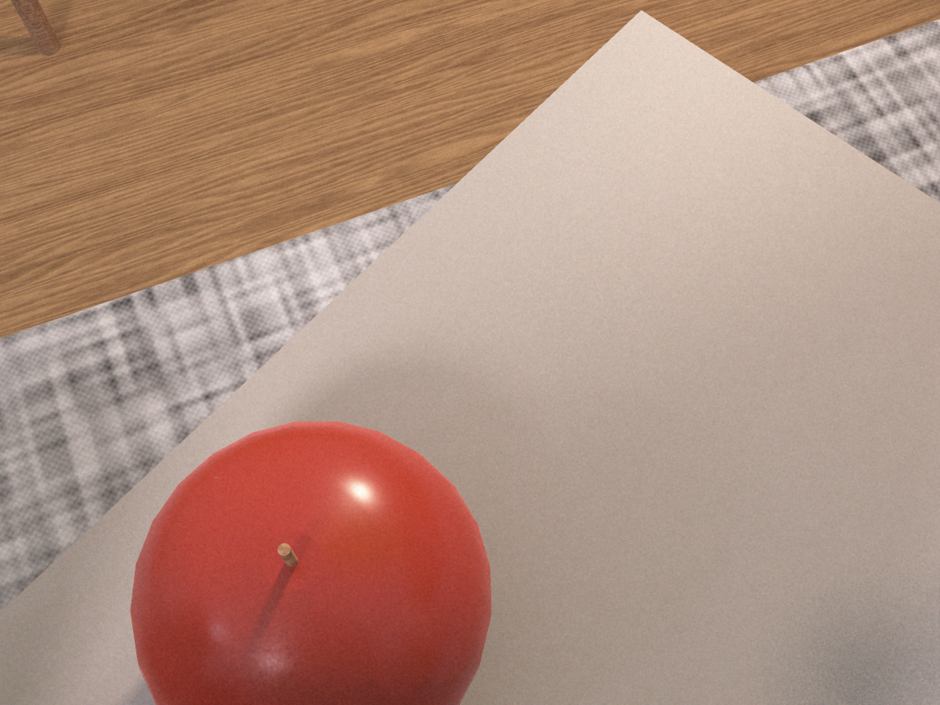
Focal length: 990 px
1. Work out which of the point at (667, 390) and the point at (66, 240) is closer to the camera.
The point at (667, 390).
2. Please estimate how far the point at (848, 6) lies from the point at (150, 641). Give it in cm.
133.9 centimetres.
3. Where along the depth axis is the point at (848, 6), counting from the camera (cm)?
130.5 centimetres.
4. How far is the point at (420, 248) from me, looking through this camera (cm)?
32.1 centimetres.
